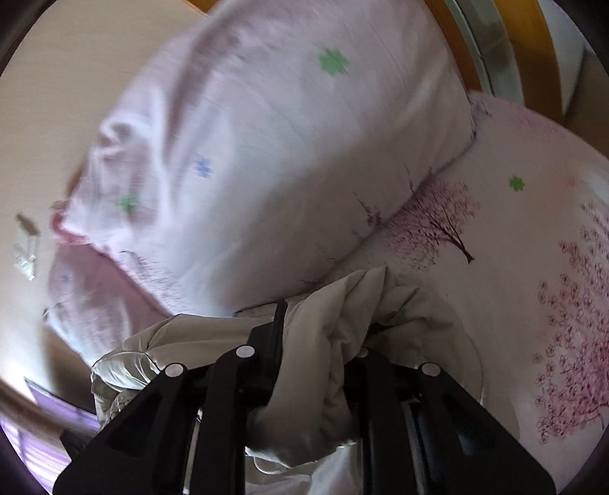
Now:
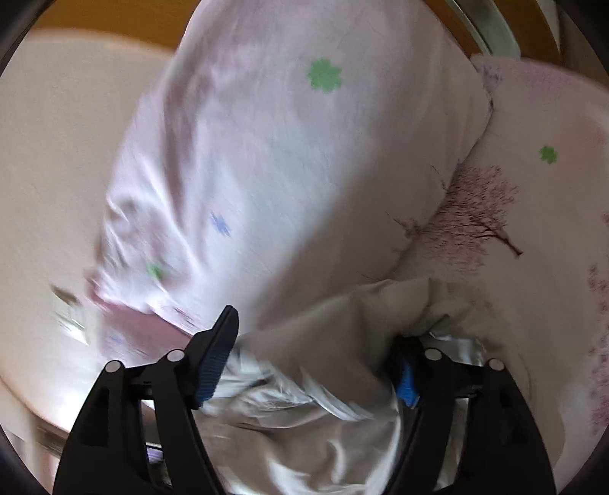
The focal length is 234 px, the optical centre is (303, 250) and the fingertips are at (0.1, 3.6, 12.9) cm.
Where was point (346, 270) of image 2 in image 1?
[306, 238]
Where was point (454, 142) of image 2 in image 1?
[429, 151]
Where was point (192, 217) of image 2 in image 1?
[179, 154]
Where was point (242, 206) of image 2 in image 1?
[229, 152]
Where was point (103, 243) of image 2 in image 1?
[84, 167]
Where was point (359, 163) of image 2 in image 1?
[342, 143]
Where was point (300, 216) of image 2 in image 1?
[279, 175]
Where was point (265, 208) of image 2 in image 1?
[249, 159]
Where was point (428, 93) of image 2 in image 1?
[417, 103]
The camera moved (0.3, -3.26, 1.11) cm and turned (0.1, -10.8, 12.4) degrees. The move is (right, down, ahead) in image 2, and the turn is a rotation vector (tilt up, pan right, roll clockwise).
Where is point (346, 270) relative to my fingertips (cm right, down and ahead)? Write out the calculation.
Same point in image 1: (306, 238)
Lens distortion: small
Without the rotation = (306, 238) rotated by (-0.1, 10.8, -12.4) degrees = (348, 233)
Shift in y = 233 - 270 = -37 px
Pixels from centre = 233 - 250 = -17 px
Depth = (focal length × move down - pixels from centre × move ahead) / shift = (234 × (-3.26) - (-17) × 1.11) / (-37) = (-762.84 - (-18.87)) / (-37) = -743.97 / (-37) = 20.1 cm
Right of the camera = (x - centre x) × depth / focal length = (346 - 303) × 20.1 / 234 = 3.7 cm
Down from the camera = (y - centre y) × depth / focal length = (270 - 250) × 20.1 / 234 = 1.7 cm
From the fingertips = (right, down, depth) - fingertips = (3.7, 1.7, 20.1) - (0.1, 3.6, 12.9) = (3.6, -1.9, 7.2) cm
Between the fingers? no
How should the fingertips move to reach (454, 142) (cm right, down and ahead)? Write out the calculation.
Same point in image 1: (429, 151)
Lens distortion: noticeable, but triangulation still works here
Without the rotation = (429, 151) rotated by (-0.1, 10.8, -12.4) degrees = (464, 106)
Shift in y = 106 - 142 = -36 px
Pixels from centre = 106 - 250 = -144 px
Depth = (focal length × move down - pixels from centre × move ahead) / shift = (234 × (-3.26) - (-144) × 1.11) / (-36) = (-762.84 - (-159.84)) / (-36) = -603 / (-36) = 16.8 cm
Right of the camera ≈ 14.2 cm
Down from the camera ≈ -10.1 cm
From the fingertips = (right, down, depth) - fingertips = (14.2, -10.1, 16.8) - (0.1, 3.6, 12.9) = (14.1, -13.7, 3.9) cm
Between the fingers? no
